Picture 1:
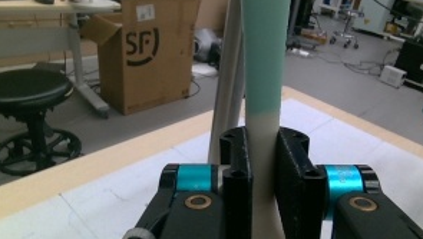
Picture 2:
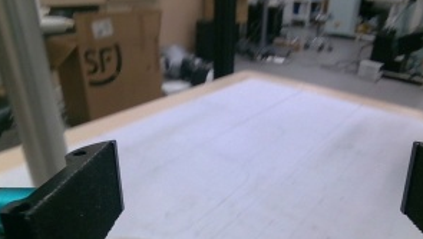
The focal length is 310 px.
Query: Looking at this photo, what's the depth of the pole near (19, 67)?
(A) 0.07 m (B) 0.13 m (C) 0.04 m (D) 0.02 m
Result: B
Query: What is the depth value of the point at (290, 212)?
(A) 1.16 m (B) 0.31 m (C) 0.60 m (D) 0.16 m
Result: B
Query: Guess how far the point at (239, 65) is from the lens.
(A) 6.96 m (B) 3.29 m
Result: B
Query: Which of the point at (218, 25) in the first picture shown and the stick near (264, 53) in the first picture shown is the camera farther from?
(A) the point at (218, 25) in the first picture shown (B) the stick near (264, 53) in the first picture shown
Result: A
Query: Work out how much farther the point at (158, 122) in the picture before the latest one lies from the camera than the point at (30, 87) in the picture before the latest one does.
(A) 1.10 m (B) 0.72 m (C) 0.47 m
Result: B
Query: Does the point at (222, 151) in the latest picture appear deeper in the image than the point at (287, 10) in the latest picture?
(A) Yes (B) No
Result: B
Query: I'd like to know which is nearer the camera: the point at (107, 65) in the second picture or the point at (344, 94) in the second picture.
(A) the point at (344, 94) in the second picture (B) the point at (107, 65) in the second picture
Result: A
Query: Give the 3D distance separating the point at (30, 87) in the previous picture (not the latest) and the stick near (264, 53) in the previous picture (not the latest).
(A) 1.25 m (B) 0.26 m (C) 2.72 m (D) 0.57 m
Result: A
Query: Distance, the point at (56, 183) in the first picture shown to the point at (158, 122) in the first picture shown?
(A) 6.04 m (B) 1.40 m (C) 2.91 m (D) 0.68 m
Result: B
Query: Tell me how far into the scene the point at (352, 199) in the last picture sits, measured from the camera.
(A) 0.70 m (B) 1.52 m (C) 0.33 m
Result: C
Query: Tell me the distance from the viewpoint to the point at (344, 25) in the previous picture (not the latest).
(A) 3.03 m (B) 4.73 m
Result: B
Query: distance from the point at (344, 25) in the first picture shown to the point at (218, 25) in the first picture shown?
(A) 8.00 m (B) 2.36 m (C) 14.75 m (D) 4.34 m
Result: B
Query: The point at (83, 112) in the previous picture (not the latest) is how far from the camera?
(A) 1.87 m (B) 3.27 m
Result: A
